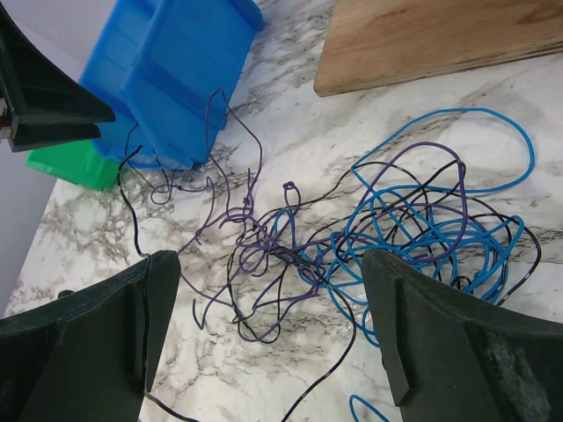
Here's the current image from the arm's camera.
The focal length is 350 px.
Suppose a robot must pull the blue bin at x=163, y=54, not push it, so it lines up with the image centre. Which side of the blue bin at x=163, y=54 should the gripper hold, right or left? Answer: right
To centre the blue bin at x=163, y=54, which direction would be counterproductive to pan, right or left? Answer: right
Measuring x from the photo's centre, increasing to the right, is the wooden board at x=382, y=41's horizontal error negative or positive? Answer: positive
